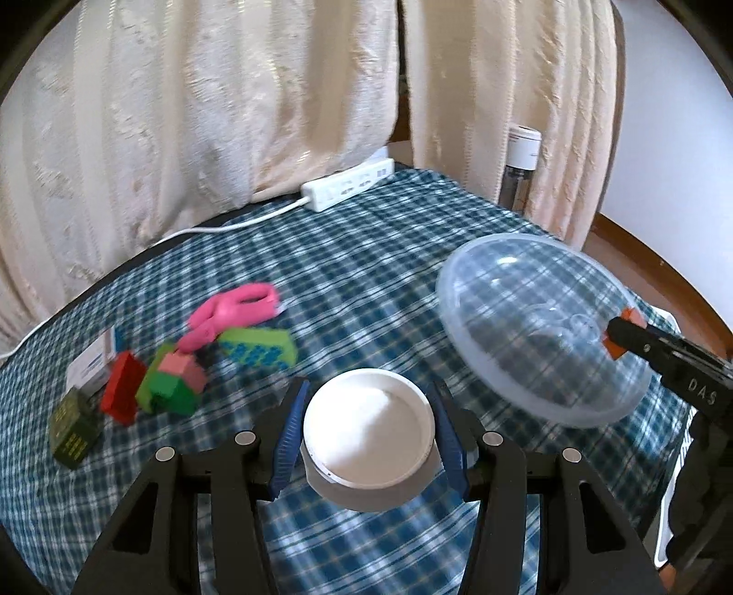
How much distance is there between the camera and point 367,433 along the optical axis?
98 mm

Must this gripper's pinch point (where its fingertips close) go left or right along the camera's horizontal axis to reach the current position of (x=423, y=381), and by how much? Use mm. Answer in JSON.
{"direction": "right", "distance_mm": 42}

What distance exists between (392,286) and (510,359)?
133 millimetres

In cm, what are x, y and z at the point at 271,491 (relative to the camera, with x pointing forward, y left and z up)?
(6.1, 2.6, -4.9)

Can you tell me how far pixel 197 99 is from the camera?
0.231 meters

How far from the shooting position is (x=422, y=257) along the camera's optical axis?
30.9cm

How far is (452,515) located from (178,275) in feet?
1.331

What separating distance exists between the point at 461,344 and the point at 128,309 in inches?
15.98

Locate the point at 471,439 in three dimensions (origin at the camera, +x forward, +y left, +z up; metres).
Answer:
(0.075, -0.031, -0.039)

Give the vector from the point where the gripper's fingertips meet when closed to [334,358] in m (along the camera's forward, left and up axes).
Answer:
(0.092, 0.026, -0.003)

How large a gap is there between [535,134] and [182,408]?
777mm

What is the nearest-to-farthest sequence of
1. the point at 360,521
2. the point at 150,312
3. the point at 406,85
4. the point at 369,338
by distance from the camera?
the point at 360,521
the point at 369,338
the point at 150,312
the point at 406,85

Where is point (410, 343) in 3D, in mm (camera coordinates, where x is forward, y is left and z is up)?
(230, -35, -27)

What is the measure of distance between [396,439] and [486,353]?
0.486 ft

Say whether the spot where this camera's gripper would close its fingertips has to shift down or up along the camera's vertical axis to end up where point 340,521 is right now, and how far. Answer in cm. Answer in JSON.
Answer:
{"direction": "down", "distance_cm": 9.4}

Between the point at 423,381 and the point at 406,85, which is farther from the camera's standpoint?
the point at 406,85

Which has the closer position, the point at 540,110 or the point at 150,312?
the point at 150,312

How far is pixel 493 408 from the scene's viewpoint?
183 mm

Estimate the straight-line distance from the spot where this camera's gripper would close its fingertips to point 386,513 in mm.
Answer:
90

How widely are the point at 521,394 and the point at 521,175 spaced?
622mm

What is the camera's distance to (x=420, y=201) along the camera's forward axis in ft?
1.372

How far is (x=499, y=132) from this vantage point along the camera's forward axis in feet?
1.444

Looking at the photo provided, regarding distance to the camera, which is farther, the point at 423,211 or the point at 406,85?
the point at 406,85

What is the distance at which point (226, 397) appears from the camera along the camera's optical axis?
7.86 inches

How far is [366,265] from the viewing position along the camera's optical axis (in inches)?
12.05

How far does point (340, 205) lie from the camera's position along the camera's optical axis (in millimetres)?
424

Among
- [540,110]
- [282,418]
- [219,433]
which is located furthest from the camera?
[540,110]
